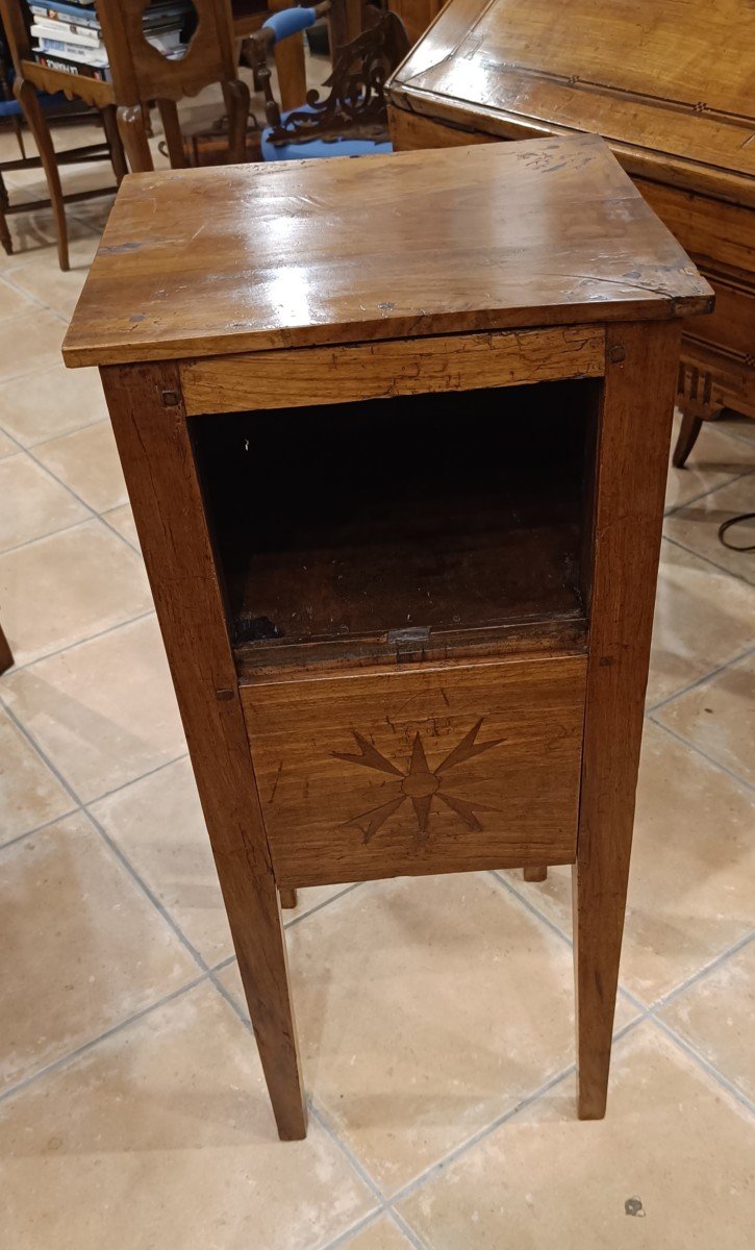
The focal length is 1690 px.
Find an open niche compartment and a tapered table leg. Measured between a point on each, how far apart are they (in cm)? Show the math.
Open niche compartment: pixel (401, 525), depth ≈ 143.2 cm
Tapered table leg: pixel (617, 673), depth ≈ 132.9 cm
Gap in the image plane ≈ 20.8 cm
Depth gap = 143.2 - 132.9 = 10.3 cm
Total distance = √(gap in the image plane² + depth gap²) = √(20.8² + 10.3²) = 23.2 cm
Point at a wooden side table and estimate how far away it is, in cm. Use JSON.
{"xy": [401, 519], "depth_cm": 143.9}
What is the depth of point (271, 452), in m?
1.529
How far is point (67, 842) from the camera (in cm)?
209.9
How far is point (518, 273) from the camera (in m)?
1.190
